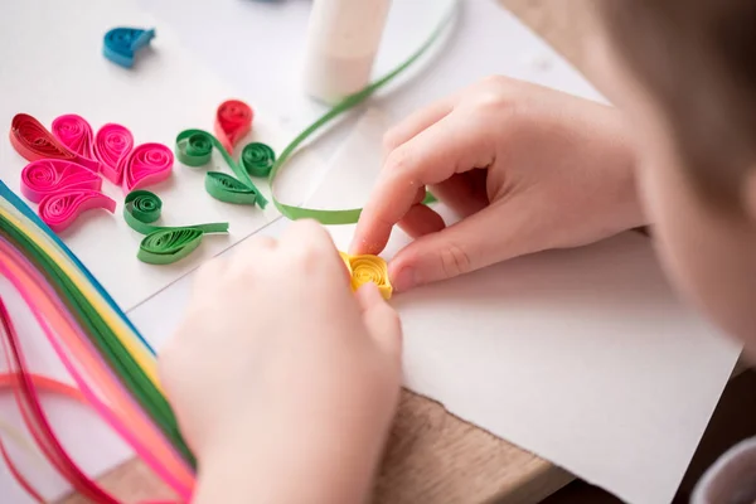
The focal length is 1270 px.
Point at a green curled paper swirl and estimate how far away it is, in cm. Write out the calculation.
Location: (160, 234)
Edges: (124, 211), (198, 246)
Span in pixels = sqrt((198 - 124)^2 + (246 - 211)^2) = 82 px
Physical span: about 3.0 cm
Depth = focal length * physical span / span in pixels = 1270 * 3.0 / 82 = 46.5 cm
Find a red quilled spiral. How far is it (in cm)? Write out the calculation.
Location: (232, 122)
Edges: (226, 149), (240, 101)
Span in pixels = sqrt((240 - 226)^2 + (149 - 101)^2) = 50 px
Physical span: about 2.0 cm
Depth = focal length * physical span / span in pixels = 1270 * 2.0 / 50 = 50.8 cm
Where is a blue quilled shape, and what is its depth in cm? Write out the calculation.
Location: (125, 44)
Edges: (103, 54), (154, 30)
Span in pixels = sqrt((154 - 103)^2 + (54 - 30)^2) = 56 px
Physical span: about 2.3 cm
Depth = focal length * physical span / span in pixels = 1270 * 2.3 / 56 = 52.2 cm
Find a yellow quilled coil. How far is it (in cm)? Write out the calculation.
Location: (368, 272)
Edges: (339, 252), (392, 289)
Span in pixels = sqrt((392 - 339)^2 + (289 - 252)^2) = 65 px
Physical span: about 2.3 cm
Depth = focal length * physical span / span in pixels = 1270 * 2.3 / 65 = 44.9 cm
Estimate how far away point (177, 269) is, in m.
0.459
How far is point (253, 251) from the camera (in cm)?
43.2
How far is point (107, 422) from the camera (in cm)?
41.7
